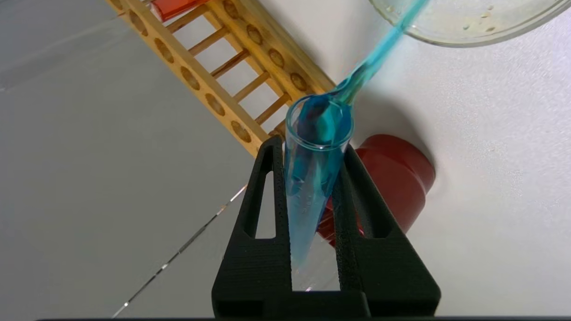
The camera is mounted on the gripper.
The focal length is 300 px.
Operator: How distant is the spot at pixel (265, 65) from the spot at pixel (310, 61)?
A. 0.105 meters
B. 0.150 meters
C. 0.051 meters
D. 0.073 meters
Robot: C
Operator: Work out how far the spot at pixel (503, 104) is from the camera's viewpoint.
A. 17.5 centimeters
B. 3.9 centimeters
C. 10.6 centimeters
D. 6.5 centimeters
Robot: A
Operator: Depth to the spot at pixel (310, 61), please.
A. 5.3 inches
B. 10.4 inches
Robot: B
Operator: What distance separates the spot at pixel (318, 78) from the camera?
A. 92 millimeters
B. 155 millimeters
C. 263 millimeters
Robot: C
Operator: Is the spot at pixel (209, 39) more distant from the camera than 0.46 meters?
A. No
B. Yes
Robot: A
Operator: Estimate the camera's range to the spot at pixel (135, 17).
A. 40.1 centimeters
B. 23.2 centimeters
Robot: B
